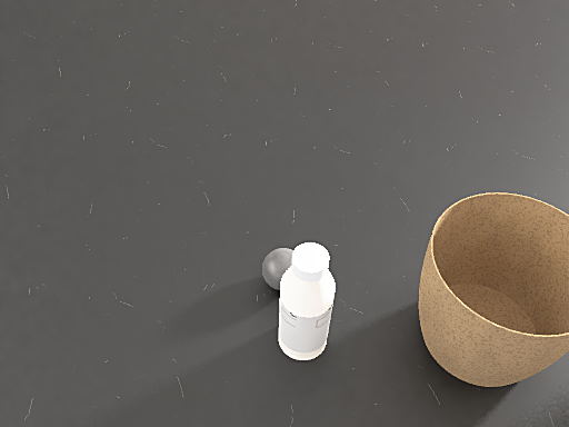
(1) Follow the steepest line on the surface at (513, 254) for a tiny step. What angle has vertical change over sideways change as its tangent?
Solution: 81°
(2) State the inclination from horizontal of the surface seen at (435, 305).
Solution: 87°
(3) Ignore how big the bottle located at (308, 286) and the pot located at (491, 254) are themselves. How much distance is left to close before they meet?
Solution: 3.1 inches
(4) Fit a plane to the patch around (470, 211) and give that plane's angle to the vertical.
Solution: 1°
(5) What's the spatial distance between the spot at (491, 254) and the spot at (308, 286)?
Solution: 8.6 inches
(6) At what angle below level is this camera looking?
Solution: 49°
